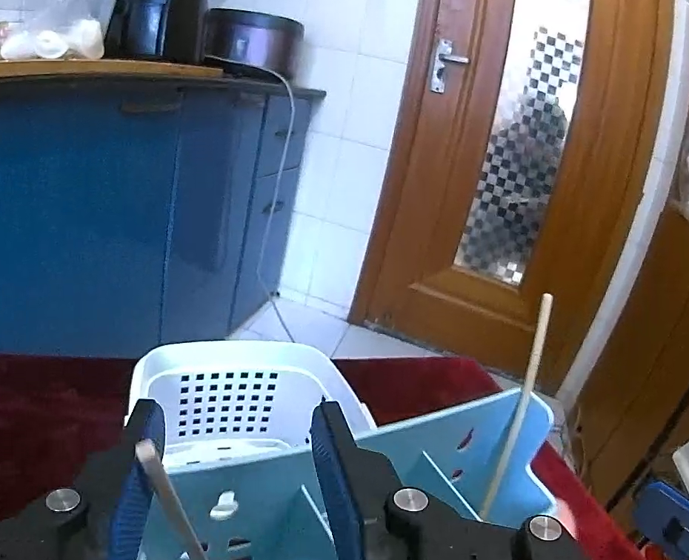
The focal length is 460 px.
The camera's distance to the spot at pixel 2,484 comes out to 0.209 m.
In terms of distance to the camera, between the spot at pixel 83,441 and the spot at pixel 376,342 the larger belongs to the spot at pixel 376,342.
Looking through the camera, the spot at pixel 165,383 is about 0.262 m away.
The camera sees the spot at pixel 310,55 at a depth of 1.407 m.
